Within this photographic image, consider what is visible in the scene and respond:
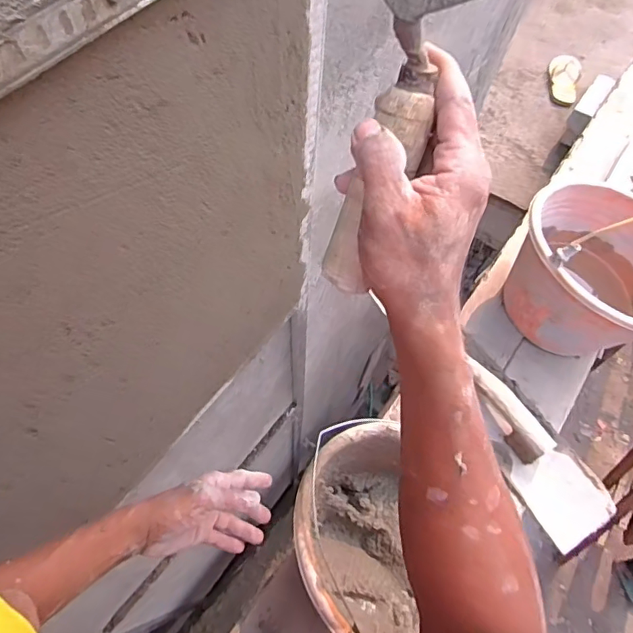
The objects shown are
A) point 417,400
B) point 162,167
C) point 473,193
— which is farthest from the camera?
point 162,167

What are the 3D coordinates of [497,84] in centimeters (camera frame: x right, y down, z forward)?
(60.8, -79.3, 164.7)

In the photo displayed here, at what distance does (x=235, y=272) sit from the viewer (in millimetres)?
694

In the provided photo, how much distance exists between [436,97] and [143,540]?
0.456m

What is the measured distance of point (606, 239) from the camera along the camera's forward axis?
913 millimetres

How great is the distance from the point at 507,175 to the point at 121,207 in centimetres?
140.0

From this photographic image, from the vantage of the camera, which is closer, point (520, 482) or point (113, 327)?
point (113, 327)

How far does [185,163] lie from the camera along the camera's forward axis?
0.438 metres

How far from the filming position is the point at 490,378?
31.21 inches

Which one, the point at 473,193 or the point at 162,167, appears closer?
the point at 473,193

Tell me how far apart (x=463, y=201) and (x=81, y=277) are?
1.073ft

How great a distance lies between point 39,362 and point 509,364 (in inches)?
28.89

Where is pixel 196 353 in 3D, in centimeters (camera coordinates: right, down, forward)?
(-18.4, 5.1, 74.3)

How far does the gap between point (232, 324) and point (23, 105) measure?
0.538m

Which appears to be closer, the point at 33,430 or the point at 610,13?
the point at 33,430

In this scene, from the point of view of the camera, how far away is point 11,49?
0.232 meters

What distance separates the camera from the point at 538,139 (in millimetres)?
1611

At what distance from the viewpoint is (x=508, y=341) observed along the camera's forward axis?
2.990 feet

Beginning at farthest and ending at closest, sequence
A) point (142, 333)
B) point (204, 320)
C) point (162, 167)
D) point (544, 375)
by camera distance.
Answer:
point (544, 375), point (204, 320), point (142, 333), point (162, 167)

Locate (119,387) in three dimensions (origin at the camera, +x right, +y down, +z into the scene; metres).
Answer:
(-0.238, 0.082, 0.590)

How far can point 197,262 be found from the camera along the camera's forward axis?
1.874 ft

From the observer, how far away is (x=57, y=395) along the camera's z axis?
49.7 centimetres

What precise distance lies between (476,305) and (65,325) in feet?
2.375
